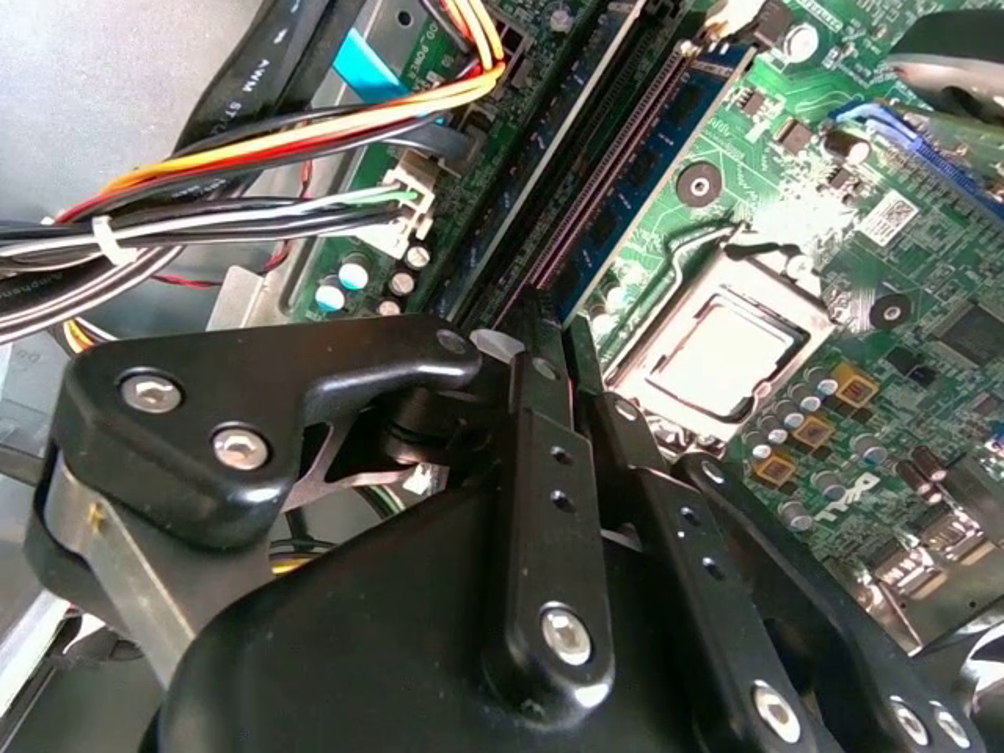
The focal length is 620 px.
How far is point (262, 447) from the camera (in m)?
0.07
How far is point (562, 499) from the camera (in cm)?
9.0
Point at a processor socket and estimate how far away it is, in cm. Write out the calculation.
Location: (741, 328)
Opposite edges: (659, 414), (786, 278)
Size in the image = sqrt((786 - 659)^2 + (414 - 278)^2) = 186 px
Real size: about 5.5 cm
Depth = focal length * real size / size in the image = 620 * 5.5 / 186 = 18.3 cm
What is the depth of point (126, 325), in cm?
19.5
